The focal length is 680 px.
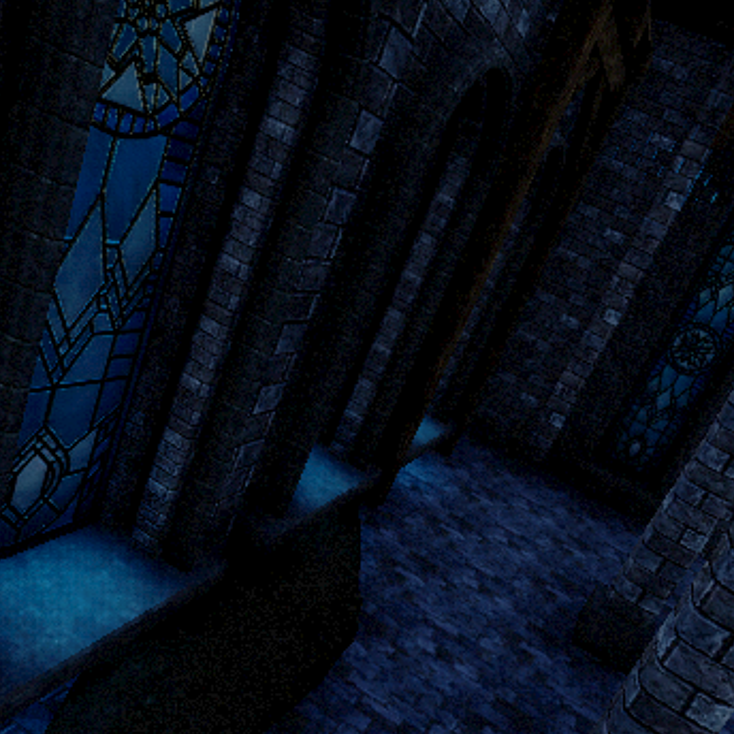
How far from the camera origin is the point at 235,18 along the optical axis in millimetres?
3908

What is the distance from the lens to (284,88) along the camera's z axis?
12.9ft

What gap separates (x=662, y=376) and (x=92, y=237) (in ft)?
32.7

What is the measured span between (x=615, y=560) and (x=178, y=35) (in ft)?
28.3

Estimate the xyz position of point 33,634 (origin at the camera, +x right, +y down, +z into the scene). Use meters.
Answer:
(-1.83, 1.50, 3.77)

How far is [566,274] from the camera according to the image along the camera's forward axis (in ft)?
37.3

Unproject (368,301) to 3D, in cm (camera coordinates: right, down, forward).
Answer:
(3, -46, 538)

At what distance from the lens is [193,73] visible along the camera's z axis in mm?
3815

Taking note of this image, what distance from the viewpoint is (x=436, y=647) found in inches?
236

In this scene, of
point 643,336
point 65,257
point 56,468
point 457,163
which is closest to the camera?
point 65,257

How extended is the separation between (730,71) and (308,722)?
34.2 feet

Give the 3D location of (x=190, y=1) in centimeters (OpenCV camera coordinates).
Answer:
(-82, -172, 361)

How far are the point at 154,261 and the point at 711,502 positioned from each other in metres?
5.40

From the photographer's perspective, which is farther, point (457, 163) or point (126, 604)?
point (457, 163)

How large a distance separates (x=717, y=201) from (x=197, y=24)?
30.6 ft

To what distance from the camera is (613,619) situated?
21.9 ft

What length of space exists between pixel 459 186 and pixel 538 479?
6.42m

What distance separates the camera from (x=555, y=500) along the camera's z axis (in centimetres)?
1083

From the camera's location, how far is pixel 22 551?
427 cm

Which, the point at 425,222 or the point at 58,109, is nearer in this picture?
the point at 58,109

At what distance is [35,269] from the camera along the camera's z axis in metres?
2.62

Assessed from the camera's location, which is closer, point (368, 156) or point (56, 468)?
point (56, 468)

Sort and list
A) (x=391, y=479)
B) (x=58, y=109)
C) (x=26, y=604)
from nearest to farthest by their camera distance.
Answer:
(x=58, y=109)
(x=26, y=604)
(x=391, y=479)
